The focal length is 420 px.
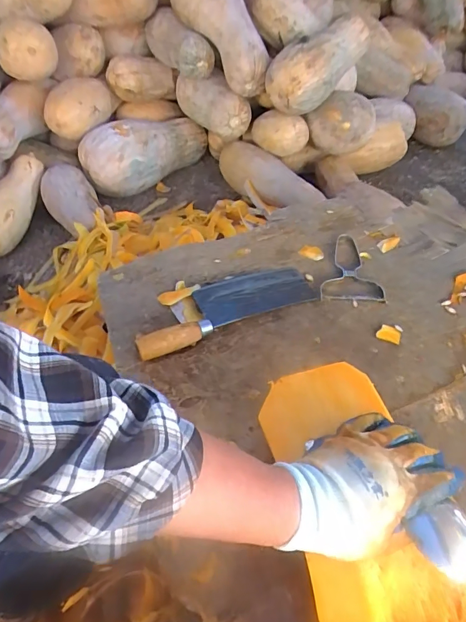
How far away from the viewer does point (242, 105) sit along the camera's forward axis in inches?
44.76

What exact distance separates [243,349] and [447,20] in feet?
5.65

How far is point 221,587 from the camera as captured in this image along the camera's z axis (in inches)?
15.12

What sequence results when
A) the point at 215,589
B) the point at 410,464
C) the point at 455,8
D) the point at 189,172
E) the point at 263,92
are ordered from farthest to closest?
1. the point at 455,8
2. the point at 189,172
3. the point at 263,92
4. the point at 215,589
5. the point at 410,464

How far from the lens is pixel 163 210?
4.070ft

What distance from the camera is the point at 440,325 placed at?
1.903 ft

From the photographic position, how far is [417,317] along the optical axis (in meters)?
0.59

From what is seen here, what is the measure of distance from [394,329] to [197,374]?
274 millimetres

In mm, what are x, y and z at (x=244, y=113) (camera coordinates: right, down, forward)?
(33, -542, 1150)

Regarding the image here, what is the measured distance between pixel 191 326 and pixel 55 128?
856 mm

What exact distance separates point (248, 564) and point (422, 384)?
0.29 m

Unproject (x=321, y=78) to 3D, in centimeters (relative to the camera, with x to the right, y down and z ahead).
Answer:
(22.0, -57.6, 103.8)

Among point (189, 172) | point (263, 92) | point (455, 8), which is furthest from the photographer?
point (455, 8)

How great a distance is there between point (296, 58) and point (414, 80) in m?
0.83

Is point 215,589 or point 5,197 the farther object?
point 5,197

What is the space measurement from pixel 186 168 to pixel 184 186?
7.2 centimetres

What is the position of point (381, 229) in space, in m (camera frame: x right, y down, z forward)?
(0.254, -0.140, 0.720)

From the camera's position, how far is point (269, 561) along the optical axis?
396mm

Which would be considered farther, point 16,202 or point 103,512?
point 16,202

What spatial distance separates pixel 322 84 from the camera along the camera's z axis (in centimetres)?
104.4

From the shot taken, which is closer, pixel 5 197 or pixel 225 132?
pixel 5 197

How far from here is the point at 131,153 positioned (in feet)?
3.64

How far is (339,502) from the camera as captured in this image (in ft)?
1.09
